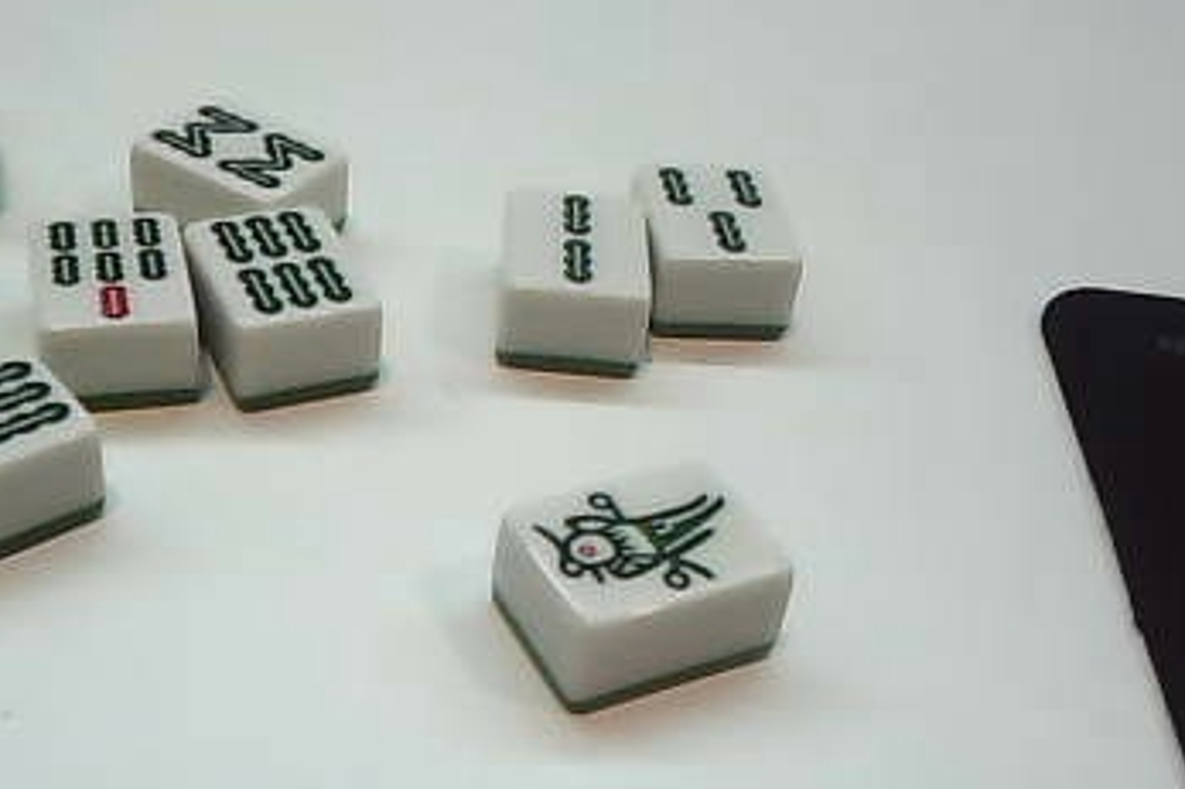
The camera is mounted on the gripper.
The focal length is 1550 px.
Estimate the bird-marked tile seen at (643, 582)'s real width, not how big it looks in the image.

0.050 m.

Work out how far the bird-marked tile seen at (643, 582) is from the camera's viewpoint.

0.263 m.

